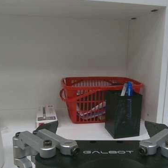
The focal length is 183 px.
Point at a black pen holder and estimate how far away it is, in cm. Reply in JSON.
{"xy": [123, 114], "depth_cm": 45.0}
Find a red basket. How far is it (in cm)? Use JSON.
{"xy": [90, 97], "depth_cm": 51.7}
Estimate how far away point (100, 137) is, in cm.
46.1
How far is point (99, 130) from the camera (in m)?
0.50
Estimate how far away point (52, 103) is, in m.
0.67
